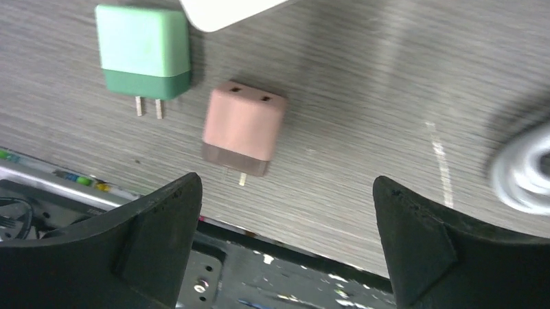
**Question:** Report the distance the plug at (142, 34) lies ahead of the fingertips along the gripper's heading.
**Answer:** about 5.6 centimeters

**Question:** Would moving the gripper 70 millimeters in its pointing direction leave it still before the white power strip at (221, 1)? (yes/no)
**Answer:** no

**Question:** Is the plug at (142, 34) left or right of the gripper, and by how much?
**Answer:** 7.2 centimeters to the left

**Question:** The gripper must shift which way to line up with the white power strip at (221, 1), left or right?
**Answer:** left

